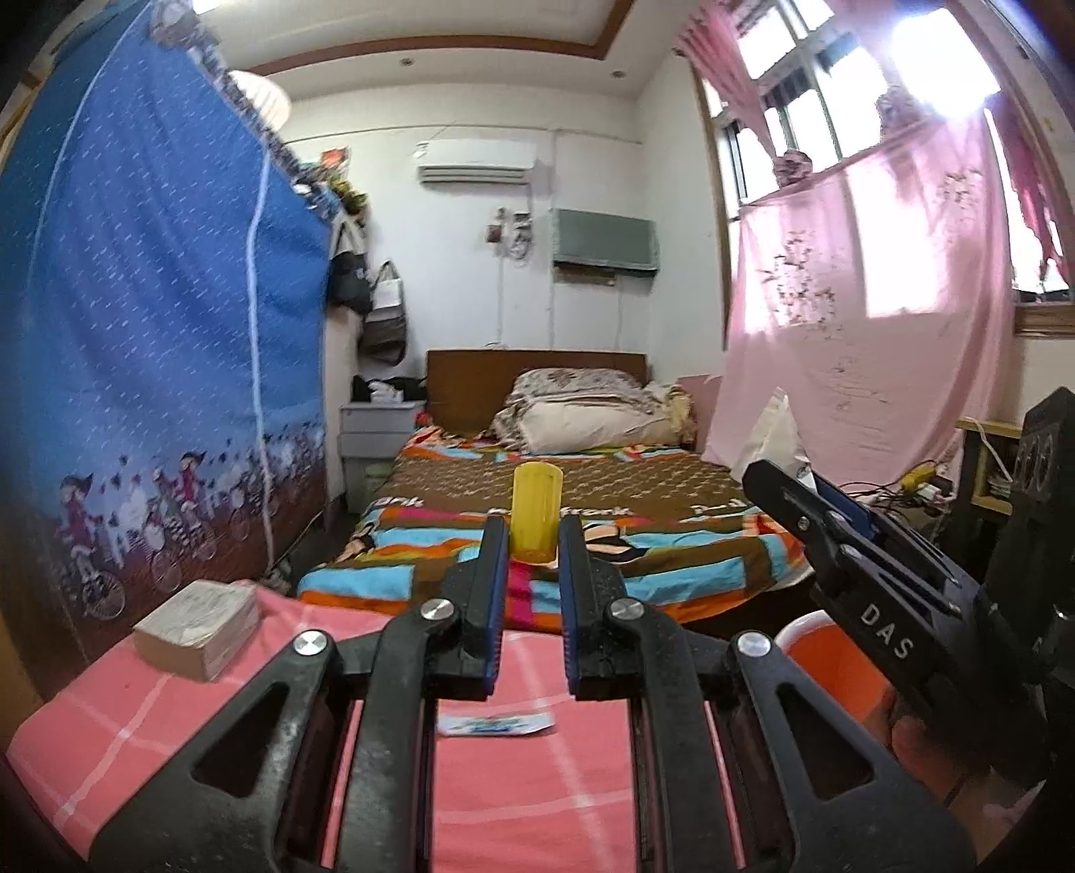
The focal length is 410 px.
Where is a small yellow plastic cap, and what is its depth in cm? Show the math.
Position in the image: (535, 514)
Opposite edges: (531, 566), (539, 461)
Size in pixels = sqrt((539 - 531)**2 + (566 - 461)**2) = 105 px
Actual size ~ 3.2 cm
Distance from the camera = focal length * actual size / size in pixels = 410 * 3.2 / 105 = 12.5 cm
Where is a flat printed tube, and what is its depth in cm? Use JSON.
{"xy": [496, 722], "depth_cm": 23.4}
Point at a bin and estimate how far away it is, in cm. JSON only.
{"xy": [826, 665], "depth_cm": 35.7}
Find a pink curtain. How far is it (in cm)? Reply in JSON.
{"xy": [854, 336], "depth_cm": 105.4}
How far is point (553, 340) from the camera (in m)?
2.674
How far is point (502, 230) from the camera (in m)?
2.537
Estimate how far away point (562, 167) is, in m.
2.551
